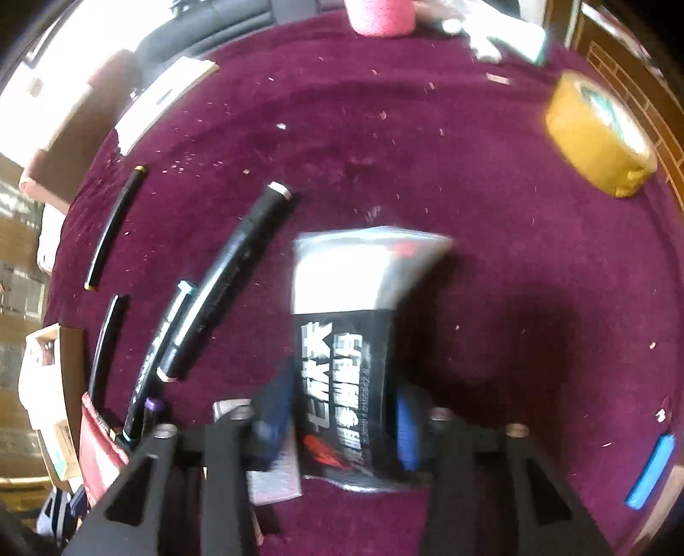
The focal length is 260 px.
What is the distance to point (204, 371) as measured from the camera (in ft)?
0.483

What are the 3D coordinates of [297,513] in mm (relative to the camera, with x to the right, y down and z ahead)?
(-23, 132, 116)

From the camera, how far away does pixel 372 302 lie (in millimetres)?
88

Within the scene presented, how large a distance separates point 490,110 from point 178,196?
0.270 meters

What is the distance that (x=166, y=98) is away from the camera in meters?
0.251

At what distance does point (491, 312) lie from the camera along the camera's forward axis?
120mm

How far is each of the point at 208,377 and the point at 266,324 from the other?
54 millimetres

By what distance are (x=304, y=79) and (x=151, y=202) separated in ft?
0.626

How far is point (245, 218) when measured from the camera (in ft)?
0.489

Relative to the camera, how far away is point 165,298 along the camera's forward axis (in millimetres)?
166

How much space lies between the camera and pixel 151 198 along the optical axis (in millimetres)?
199

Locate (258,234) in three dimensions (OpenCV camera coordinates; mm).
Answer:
(-47, -35, 150)

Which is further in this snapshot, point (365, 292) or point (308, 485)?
point (308, 485)

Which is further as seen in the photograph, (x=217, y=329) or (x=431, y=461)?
(x=217, y=329)

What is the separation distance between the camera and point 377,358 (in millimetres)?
86

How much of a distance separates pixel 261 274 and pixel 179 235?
0.293ft

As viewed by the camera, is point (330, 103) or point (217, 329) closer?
point (217, 329)

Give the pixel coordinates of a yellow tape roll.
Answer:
[599, 137]

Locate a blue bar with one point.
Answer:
[650,471]
